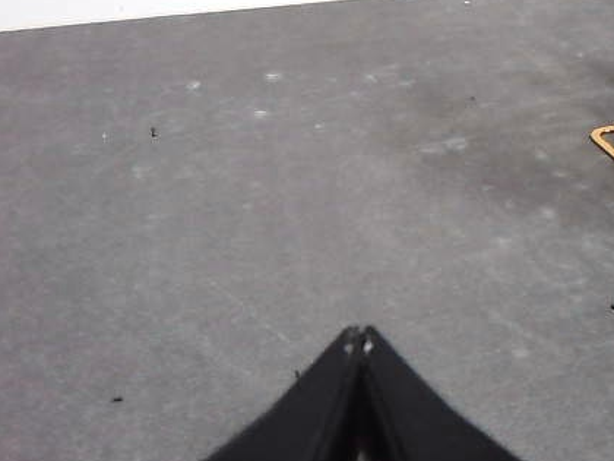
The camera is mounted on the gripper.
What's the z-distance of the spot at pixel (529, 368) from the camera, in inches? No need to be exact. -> 11 inches
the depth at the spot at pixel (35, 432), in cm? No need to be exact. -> 28 centimetres
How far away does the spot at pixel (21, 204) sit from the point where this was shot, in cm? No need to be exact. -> 42 centimetres
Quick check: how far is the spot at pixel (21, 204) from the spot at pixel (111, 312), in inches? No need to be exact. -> 5 inches
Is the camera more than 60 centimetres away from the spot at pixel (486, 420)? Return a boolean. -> False
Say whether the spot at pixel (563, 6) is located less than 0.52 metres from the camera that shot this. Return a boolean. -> False
